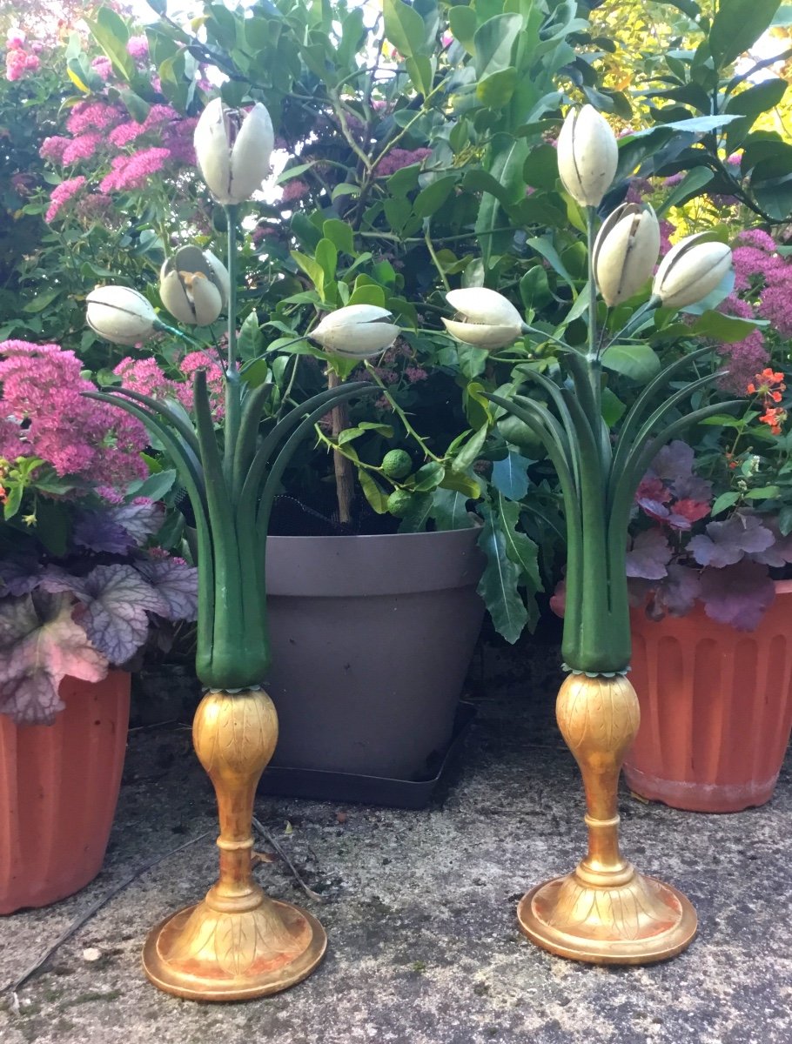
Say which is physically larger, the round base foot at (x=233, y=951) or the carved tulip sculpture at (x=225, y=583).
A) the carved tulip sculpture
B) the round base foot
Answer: A) the carved tulip sculpture
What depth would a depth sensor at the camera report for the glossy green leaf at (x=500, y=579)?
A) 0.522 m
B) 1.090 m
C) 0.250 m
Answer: B) 1.090 m
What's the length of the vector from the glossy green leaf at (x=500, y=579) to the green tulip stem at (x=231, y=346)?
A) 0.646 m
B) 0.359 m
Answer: B) 0.359 m
